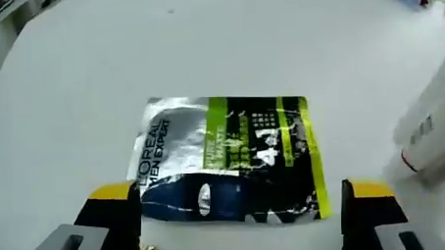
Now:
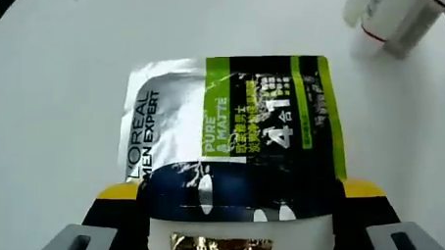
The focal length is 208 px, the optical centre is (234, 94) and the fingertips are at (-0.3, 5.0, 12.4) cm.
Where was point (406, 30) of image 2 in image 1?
[440, 165]
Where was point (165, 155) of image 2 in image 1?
[171, 168]
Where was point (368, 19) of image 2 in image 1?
[409, 146]
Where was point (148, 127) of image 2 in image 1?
[159, 146]
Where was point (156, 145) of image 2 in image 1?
[164, 160]
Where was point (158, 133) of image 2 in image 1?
[167, 151]
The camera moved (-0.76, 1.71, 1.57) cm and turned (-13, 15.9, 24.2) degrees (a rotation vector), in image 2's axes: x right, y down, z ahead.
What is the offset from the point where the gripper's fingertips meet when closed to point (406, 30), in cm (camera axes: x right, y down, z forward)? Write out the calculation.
In image 1: (440, 165)
Lens distortion: too large to triangulate
Depth by eye ≈ 14.5 cm
Right of the camera ≈ 16.9 cm
Down from the camera ≈ -6.3 cm
Offset = (right, down, depth) − fingertips = (16.9, -6.3, 14.5) − (-0.3, 5.0, 12.4) = (17.2, -11.3, 2.1) cm
Would closing now pinch that exact spot? no
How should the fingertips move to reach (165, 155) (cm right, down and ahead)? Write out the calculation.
In image 1: (171, 168)
Lens distortion: too large to triangulate
Depth by eye ≈ 12.9 cm
Right of the camera ≈ -4.6 cm
Down from the camera ≈ 4.0 cm
Offset = (right, down, depth) − fingertips = (-4.6, 4.0, 12.9) − (-0.3, 5.0, 12.4) = (-4.3, -1.0, 0.5) cm
Would closing now pinch that exact spot? maybe
